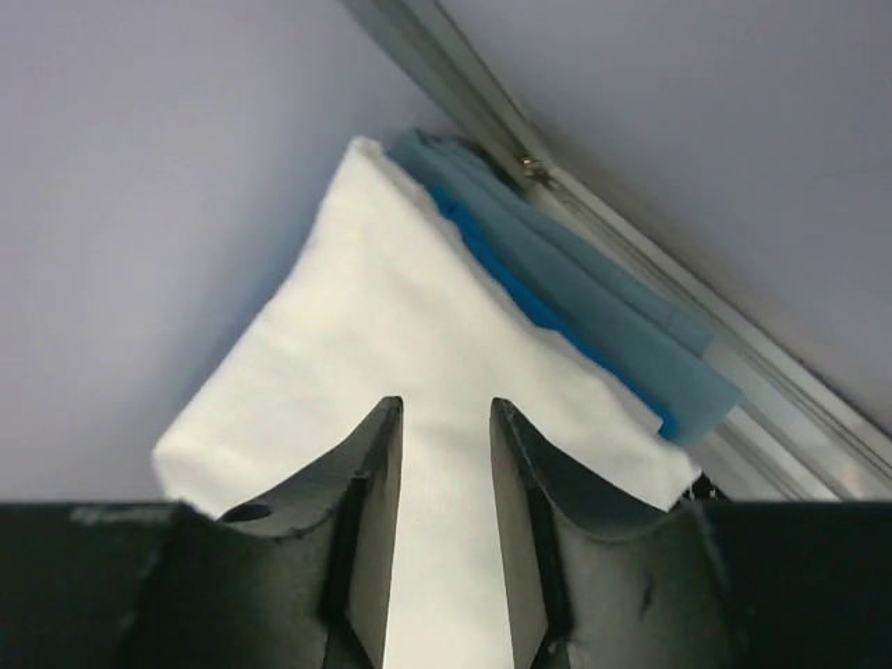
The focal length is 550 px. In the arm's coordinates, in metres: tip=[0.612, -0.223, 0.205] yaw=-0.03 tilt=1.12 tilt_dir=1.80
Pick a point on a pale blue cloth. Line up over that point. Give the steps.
Pale blue cloth: at (651, 344)
Spot straight below the gripper: (542, 420)
Error right in the image ≈ 0.038 m
Error up in the image ≈ 0.034 m
Image right, in the arm's axes = (cos(yaw), sin(yaw)) = (cos(-0.03), sin(-0.03)) = (1.000, -0.030)
Image up, in the arm's axes = (-sin(yaw), cos(yaw)) = (0.030, 1.000)
Move = error right · image right + error up · image up = 0.038 · (1.000, -0.030) + 0.034 · (0.030, 1.000) = (0.039, 0.033) m
Target = tip + move = (0.612, -0.223) + (0.039, 0.033) = (0.651, -0.190) m
Length of the move = √(0.039² + 0.033²) = 0.051 m
Lined up before the move (within 0.02 m)? 0.051 ≥ 0.02, so no
